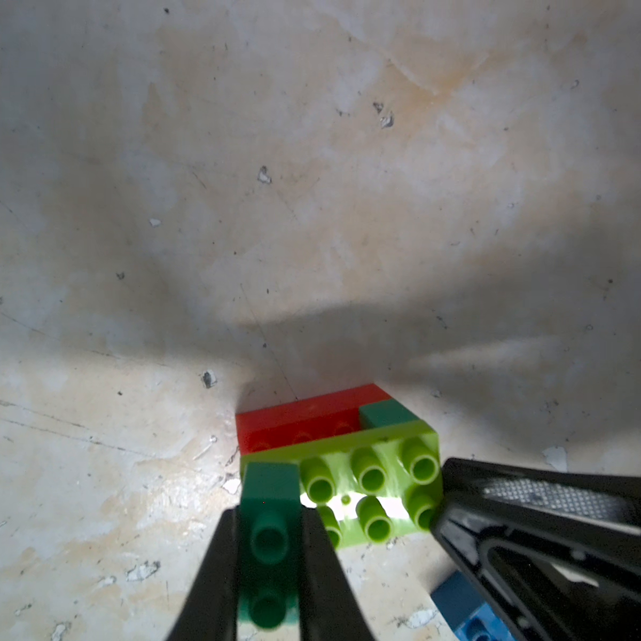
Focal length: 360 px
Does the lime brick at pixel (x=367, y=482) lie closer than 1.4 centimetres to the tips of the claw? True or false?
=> False.
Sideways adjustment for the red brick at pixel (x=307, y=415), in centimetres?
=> 1.2 right
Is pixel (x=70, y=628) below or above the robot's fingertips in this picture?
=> Below.
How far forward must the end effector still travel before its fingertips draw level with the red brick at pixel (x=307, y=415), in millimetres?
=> 45
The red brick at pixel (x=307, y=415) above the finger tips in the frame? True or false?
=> True.
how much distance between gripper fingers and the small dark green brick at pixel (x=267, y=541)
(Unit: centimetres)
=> 1.7
